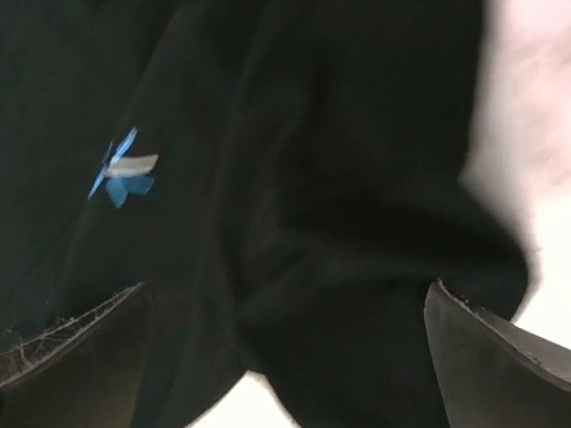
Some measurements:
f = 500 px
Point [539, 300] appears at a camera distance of 19.2 cm.
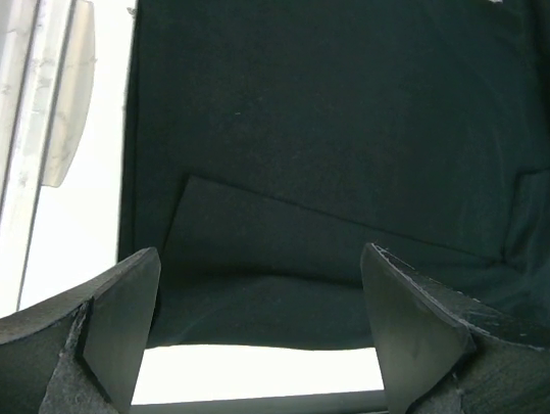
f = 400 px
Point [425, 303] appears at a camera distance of 9.2 cm.
